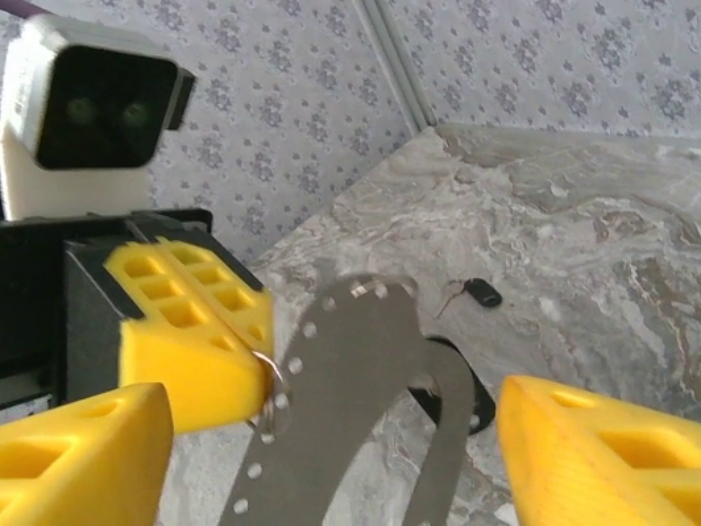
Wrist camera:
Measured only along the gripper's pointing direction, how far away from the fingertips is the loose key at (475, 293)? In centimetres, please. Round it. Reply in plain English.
Counting only the direction the gripper points, the loose key at (475, 293) is ahead of the jaw tips by 35 centimeters.
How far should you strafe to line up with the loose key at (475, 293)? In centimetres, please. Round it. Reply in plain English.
I need to move sideways to line up with the loose key at (475, 293), and the move is 14 centimeters to the right.
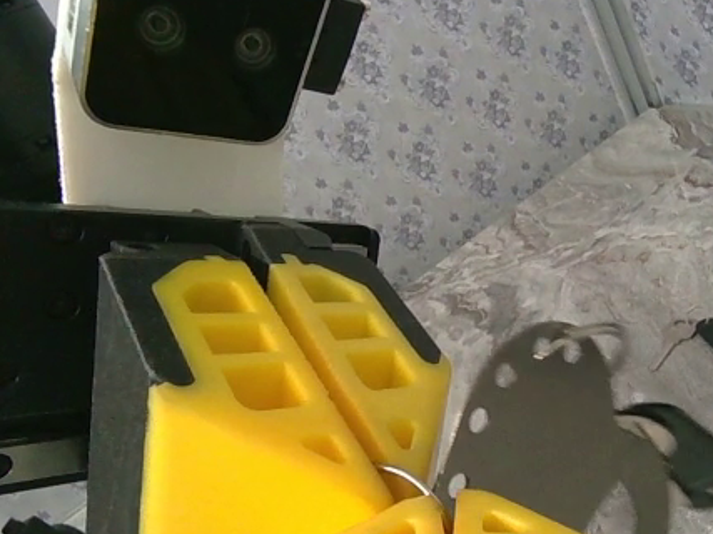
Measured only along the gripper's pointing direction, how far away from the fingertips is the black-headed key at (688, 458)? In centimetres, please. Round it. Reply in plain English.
Counting only the direction the gripper points, the black-headed key at (688, 458) is ahead of the jaw tips by 24 centimeters.
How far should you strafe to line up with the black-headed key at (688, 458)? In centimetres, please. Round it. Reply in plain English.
I need to move sideways to line up with the black-headed key at (688, 458), and the move is 15 centimeters to the right.
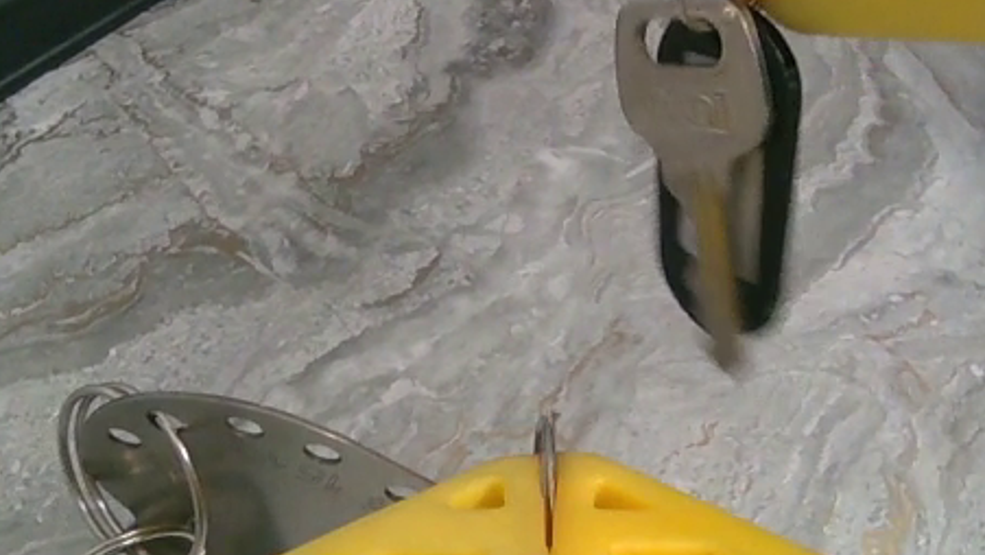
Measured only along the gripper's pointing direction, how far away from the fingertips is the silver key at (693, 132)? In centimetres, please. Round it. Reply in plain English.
Counting only the direction the gripper points, the silver key at (693, 132) is ahead of the jaw tips by 3 centimeters.
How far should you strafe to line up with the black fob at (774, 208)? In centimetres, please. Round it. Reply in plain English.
I need to move sideways to line up with the black fob at (774, 208), and the move is 3 centimeters to the right.
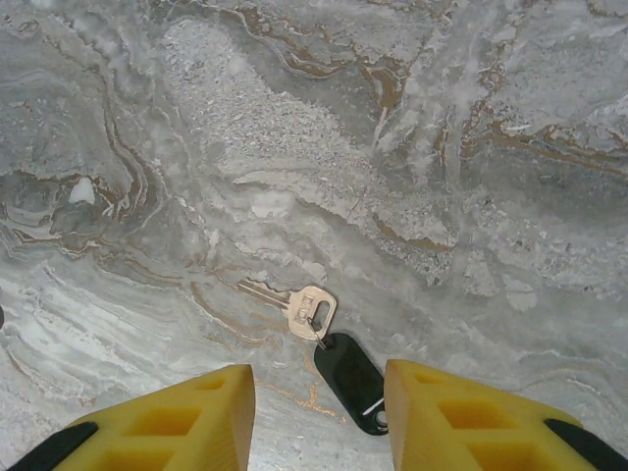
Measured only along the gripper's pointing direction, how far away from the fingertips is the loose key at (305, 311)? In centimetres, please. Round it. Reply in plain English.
Counting only the direction the gripper points, the loose key at (305, 311) is ahead of the jaw tips by 8 centimeters.
